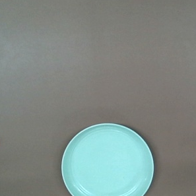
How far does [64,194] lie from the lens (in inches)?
23.04

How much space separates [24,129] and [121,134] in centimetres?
21.5

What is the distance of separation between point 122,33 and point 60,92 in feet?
0.60

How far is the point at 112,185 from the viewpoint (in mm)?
562

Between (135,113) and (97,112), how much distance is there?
8.3cm

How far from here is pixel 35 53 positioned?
572 mm

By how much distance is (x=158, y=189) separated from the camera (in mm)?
555

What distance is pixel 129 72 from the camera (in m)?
0.55

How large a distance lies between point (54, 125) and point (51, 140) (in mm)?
35

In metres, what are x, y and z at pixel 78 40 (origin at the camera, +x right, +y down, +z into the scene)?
(-0.039, -0.119, 0.558)

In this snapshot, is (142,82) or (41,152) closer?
(142,82)

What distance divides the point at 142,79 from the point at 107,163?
0.20m

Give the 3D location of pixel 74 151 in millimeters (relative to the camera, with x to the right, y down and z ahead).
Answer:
(-49, 117, 562)

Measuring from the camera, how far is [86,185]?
568 mm

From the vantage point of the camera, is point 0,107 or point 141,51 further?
point 0,107

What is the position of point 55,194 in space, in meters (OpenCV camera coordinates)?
(-0.098, 0.222, 0.588)

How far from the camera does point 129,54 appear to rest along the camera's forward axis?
0.55m

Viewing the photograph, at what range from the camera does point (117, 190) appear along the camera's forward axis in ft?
1.84

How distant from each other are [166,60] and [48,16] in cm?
26.3

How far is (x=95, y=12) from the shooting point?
1.805ft

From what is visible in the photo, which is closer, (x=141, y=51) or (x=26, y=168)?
(x=141, y=51)
